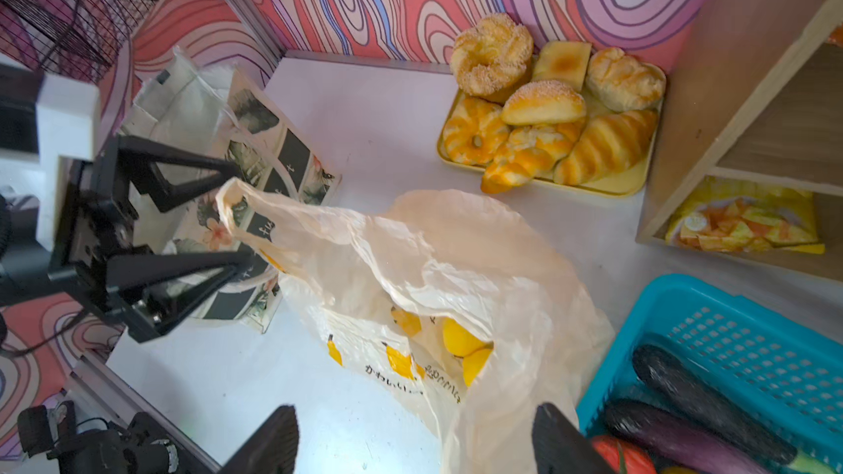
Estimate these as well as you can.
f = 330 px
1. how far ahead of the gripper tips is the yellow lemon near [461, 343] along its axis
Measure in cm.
24.9 cm
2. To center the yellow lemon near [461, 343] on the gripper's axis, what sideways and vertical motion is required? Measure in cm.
right: 6.2 cm and down: 21.5 cm
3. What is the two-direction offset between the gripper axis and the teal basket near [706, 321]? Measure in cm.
right: 28.7 cm and down: 13.0 cm
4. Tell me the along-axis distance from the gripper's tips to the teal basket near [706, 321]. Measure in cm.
18.7 cm
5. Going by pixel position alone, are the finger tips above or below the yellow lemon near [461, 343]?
below
